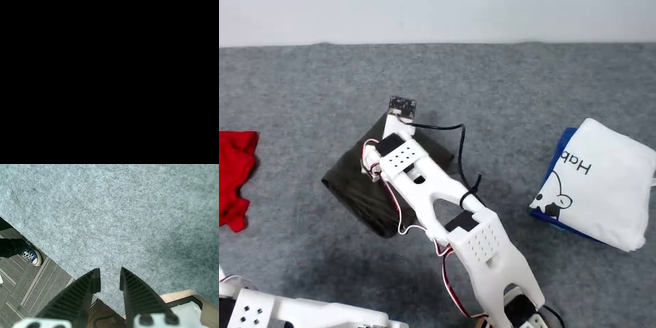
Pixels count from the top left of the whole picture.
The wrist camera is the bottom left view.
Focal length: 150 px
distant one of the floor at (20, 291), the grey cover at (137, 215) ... The floor
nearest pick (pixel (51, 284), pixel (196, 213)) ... Pixel (196, 213)
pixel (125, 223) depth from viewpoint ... 8.3 inches
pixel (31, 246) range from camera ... 45.0 inches
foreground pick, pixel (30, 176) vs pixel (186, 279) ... Pixel (186, 279)
